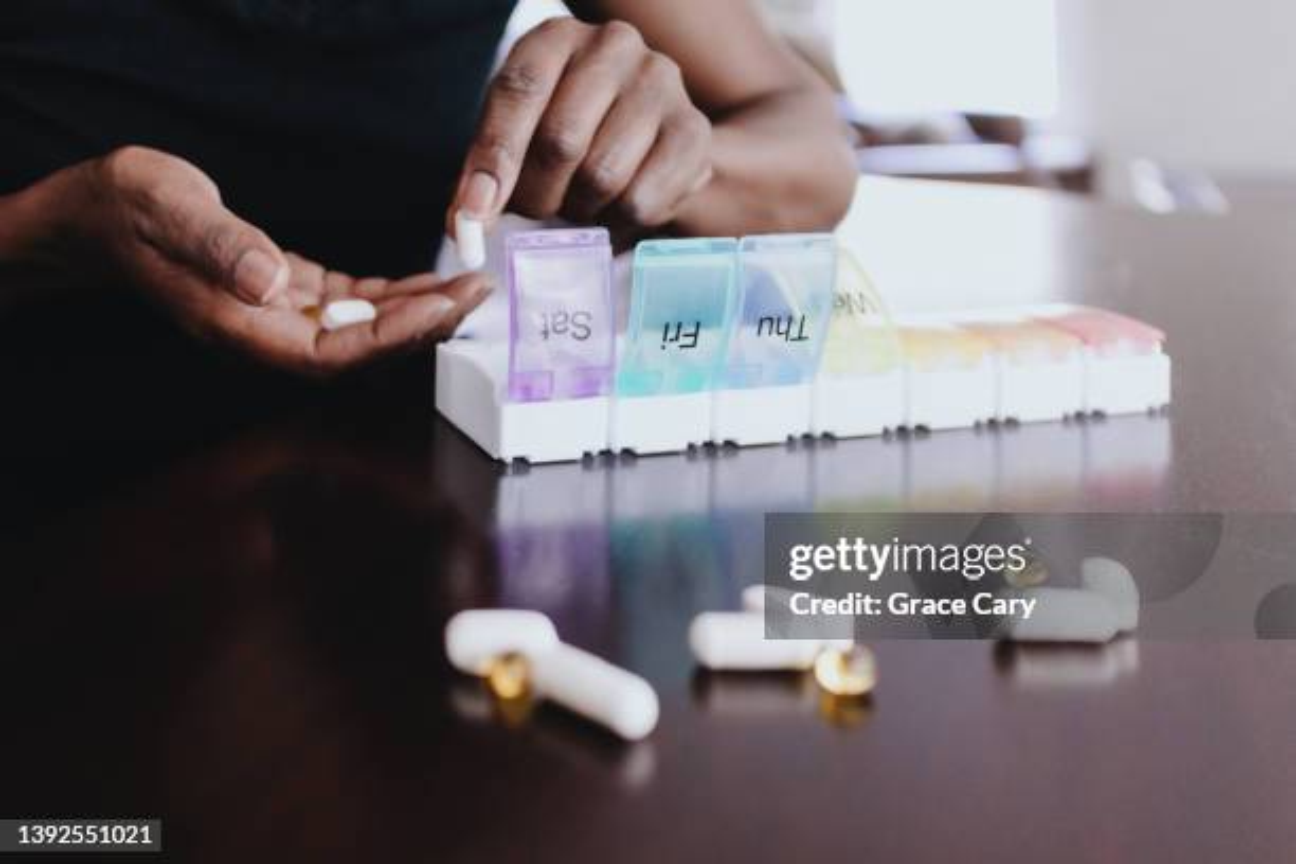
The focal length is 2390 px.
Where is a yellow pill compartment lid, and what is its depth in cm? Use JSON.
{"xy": [858, 327], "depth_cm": 68.3}
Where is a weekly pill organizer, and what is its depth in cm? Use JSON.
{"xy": [761, 356], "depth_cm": 66.4}
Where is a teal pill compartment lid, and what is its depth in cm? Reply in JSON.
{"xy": [678, 316], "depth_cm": 65.6}
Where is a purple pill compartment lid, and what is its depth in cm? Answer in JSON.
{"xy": [560, 314], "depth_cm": 65.1}
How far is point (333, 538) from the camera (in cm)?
58.8
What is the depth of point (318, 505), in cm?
61.2
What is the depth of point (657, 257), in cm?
65.5
